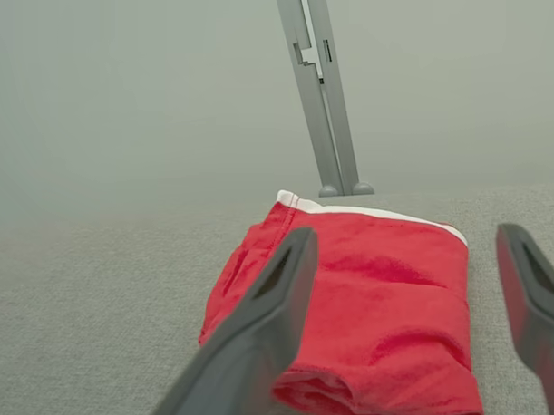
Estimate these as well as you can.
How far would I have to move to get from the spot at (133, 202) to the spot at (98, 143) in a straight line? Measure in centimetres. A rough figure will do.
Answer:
13
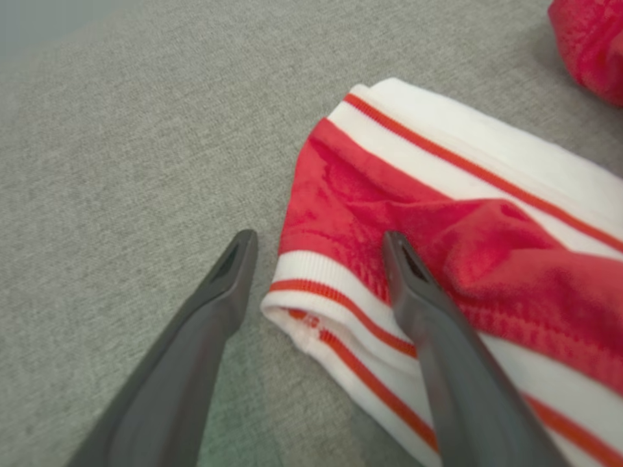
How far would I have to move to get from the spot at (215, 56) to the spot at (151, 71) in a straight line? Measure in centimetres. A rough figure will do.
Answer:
3
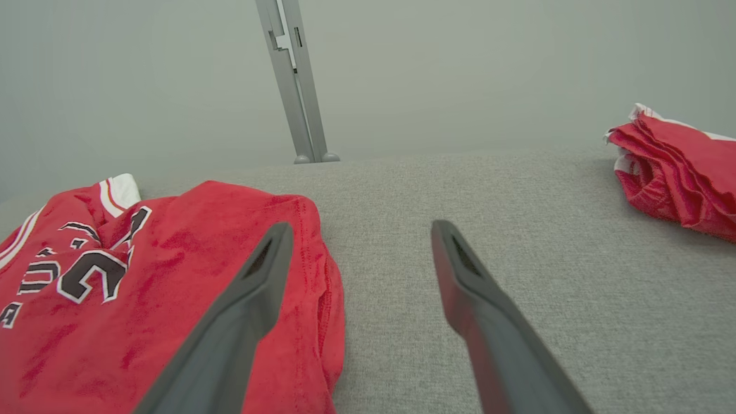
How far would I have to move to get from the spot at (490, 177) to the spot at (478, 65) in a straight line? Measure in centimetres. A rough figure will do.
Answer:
40
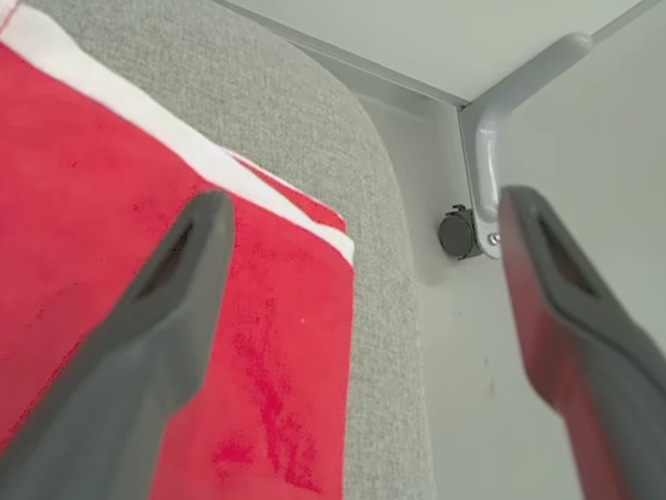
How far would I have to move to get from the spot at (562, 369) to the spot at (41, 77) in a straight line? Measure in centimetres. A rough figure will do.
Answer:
14
